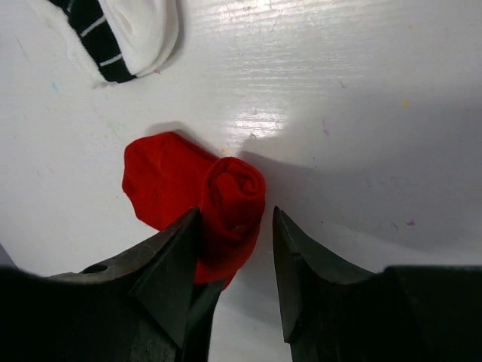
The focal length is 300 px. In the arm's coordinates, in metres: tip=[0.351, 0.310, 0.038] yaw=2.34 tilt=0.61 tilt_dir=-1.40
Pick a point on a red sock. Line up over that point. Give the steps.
Red sock: pixel (171, 176)
Spot straight below the gripper: (236, 216)
Offset right in the picture: about -0.052 m
Offset up in the picture: about 0.003 m
Picture right, in the arm's axes = (cos(yaw), sin(yaw)) = (cos(2.34), sin(2.34)) = (-0.696, 0.718)
Picture up, in the arm's axes = (-sin(yaw), cos(yaw)) = (-0.718, -0.696)
Move = offset right * picture right + offset up * picture up = -0.052 * (-0.696, 0.718) + 0.003 * (-0.718, -0.696) = (0.034, -0.039) m
Target = tip + move = (0.351, 0.310) + (0.034, -0.039) = (0.385, 0.271) m
Length of the move = sqrt(0.034^2 + (-0.039)^2) = 0.052 m
Lined up to begin with (within 0.02 m)? 0.052 >= 0.02, so no
